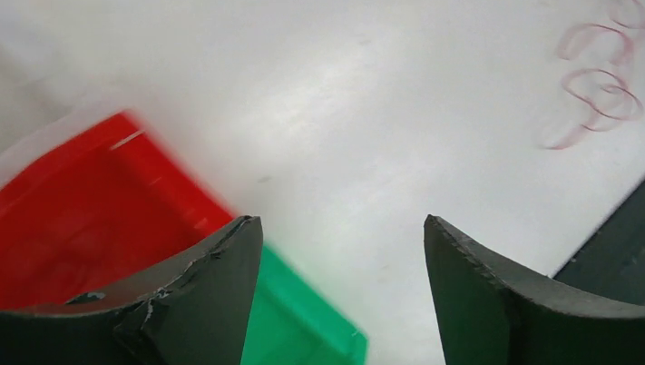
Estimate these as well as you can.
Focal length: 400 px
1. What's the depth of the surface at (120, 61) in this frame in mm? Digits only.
269
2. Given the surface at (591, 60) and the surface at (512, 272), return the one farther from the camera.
surface at (591, 60)
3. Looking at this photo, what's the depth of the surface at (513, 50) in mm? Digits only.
347
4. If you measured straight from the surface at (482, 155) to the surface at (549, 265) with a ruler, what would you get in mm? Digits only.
146
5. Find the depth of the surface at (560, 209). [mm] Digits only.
386
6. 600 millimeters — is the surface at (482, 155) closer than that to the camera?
Yes
